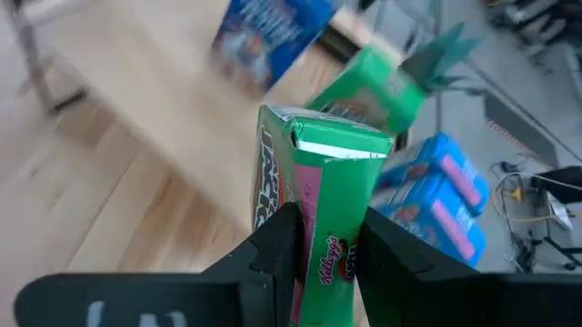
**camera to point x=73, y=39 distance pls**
about 0.233 metres

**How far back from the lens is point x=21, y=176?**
about 0.315 metres

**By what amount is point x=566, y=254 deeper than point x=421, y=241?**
about 2.721 metres

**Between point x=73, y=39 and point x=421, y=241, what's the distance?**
about 0.287 metres

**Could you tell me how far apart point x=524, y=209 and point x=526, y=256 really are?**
about 0.503 metres

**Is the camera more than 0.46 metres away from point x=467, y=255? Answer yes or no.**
no

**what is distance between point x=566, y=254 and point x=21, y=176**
about 3.920 metres

